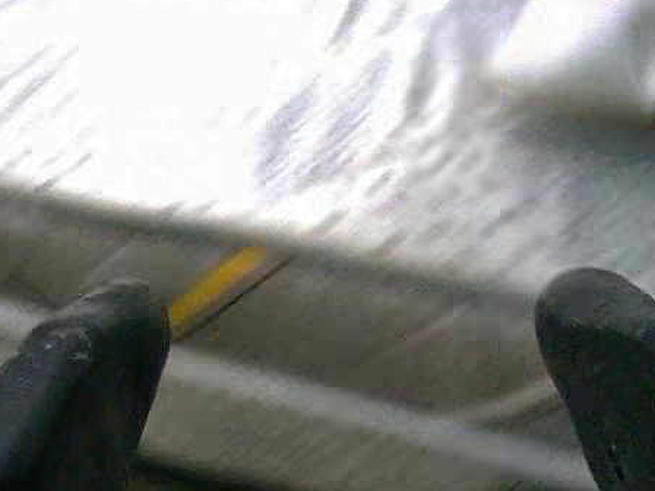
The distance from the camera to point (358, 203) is 9.0in.
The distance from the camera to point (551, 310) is 3.8in.
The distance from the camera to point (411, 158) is 9.5in.
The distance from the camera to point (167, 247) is 9.3in.
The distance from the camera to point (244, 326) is 9.5in.
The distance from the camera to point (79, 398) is 2.5in.
